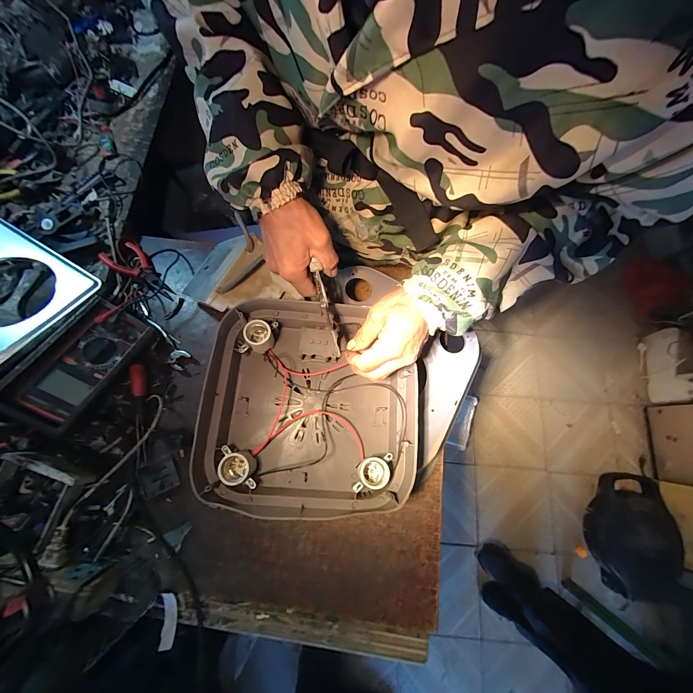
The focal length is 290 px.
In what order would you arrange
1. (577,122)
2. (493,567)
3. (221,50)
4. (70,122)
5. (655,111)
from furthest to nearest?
(493,567) > (70,122) > (221,50) > (577,122) > (655,111)

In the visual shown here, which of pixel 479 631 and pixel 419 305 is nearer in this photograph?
pixel 419 305

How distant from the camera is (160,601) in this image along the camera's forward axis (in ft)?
1.428

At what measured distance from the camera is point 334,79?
216 mm

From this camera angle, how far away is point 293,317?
0.421 m

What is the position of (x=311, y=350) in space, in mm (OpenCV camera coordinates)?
(-50, 6, 413)

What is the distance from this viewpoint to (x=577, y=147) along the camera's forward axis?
19.9 centimetres

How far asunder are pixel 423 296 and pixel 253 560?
0.453 meters

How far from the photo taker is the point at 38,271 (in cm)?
49.8

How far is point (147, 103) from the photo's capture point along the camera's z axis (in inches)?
26.48

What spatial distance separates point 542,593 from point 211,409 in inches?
42.41

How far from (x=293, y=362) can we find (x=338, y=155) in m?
0.272

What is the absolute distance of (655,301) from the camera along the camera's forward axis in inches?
51.85

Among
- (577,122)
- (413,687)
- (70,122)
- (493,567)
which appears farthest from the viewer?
(413,687)

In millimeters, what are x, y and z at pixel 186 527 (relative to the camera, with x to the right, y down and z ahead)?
(-250, 283, 455)

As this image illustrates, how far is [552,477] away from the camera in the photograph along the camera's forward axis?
3.785 feet

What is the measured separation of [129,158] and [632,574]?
182.8cm

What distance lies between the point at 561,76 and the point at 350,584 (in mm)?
592

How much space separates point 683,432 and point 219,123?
5.298 ft

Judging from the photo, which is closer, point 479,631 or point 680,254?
point 479,631

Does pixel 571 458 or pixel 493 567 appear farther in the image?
pixel 571 458

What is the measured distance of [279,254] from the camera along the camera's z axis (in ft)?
1.096

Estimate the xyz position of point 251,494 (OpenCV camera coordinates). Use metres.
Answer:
(-0.117, 0.182, 0.359)
